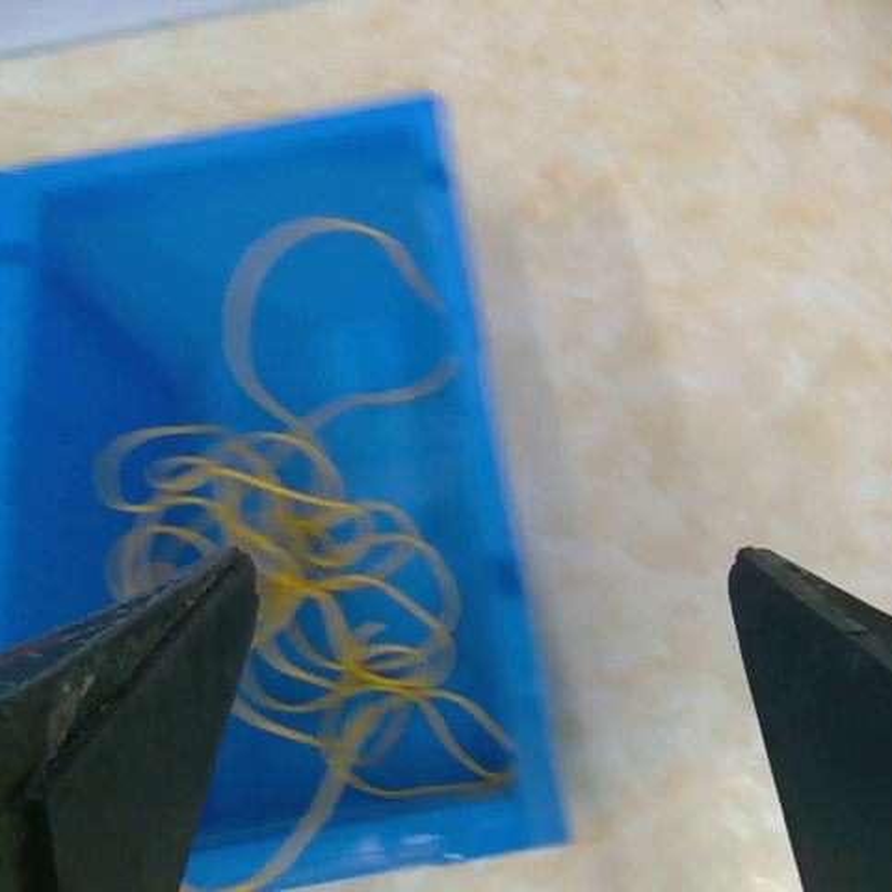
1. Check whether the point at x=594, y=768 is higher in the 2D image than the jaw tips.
no
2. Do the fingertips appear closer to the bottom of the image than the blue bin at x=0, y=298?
yes
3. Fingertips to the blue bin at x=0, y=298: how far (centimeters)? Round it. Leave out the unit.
20
